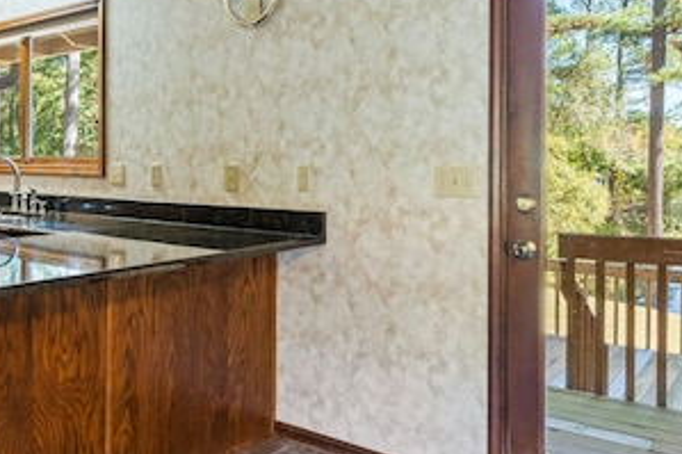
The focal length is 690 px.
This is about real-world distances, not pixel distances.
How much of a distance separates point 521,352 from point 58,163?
2.77m

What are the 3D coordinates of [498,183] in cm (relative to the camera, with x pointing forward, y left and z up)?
(246, -52, 16)

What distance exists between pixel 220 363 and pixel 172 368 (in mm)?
276

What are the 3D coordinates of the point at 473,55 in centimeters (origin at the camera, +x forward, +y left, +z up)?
(246, -45, 60)

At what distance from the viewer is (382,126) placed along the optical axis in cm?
267

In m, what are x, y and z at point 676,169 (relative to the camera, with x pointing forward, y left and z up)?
(2.26, -0.98, 0.18)

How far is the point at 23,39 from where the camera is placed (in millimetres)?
4018

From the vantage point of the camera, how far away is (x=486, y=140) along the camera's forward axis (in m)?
2.46

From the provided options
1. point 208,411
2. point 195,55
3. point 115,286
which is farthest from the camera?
point 195,55

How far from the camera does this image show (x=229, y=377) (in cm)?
277

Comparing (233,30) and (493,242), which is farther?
(233,30)

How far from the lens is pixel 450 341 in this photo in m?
2.60

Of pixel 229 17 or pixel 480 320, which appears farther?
pixel 229 17

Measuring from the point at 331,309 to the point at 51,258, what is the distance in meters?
1.19

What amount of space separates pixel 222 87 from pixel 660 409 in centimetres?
205

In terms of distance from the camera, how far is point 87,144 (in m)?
3.83

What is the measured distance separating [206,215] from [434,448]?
1.38 m

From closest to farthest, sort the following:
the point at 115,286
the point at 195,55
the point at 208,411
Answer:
1. the point at 115,286
2. the point at 208,411
3. the point at 195,55

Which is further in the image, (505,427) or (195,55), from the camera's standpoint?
(195,55)

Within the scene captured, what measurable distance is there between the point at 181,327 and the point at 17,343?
70 centimetres

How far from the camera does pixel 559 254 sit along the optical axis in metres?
2.45

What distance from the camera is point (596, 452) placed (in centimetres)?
243

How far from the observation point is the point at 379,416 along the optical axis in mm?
2778
